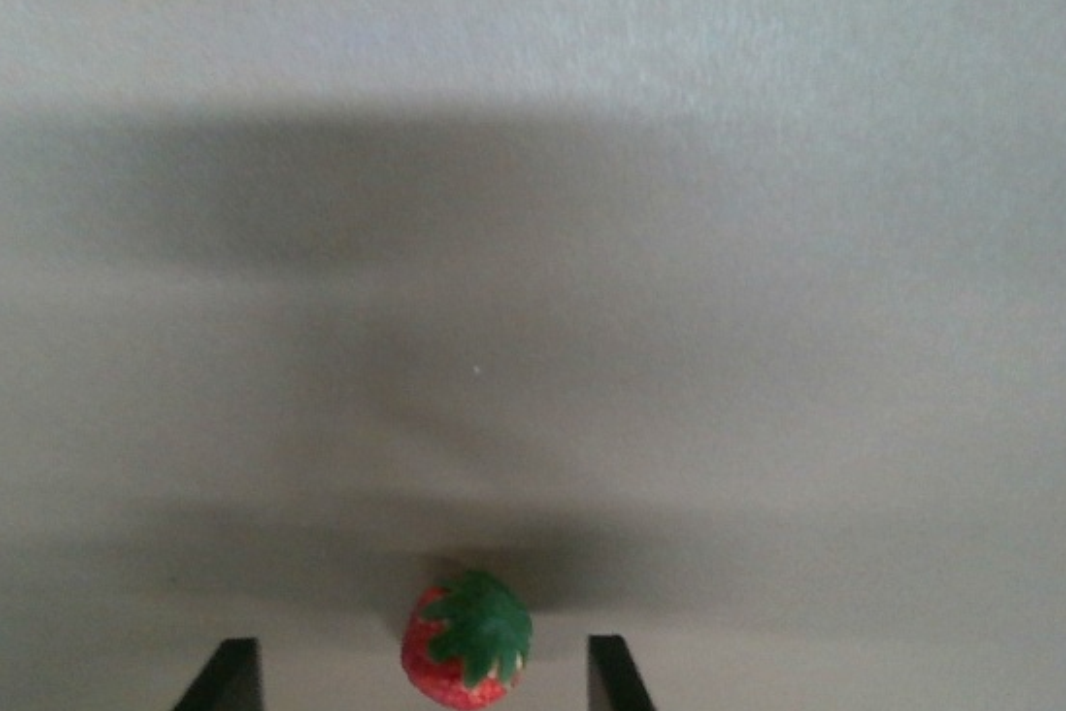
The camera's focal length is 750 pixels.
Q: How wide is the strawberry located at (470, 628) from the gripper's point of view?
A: 29mm
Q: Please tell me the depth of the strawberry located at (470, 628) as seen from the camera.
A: 180mm
